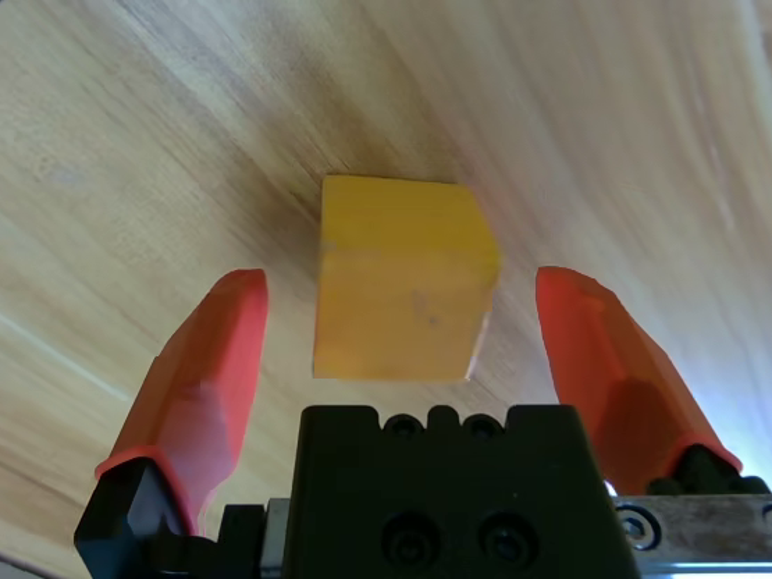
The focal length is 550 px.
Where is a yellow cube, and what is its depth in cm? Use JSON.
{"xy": [411, 265], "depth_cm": 11.9}
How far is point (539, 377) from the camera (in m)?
0.20
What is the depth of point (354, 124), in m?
0.14
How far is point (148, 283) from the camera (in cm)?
16.1
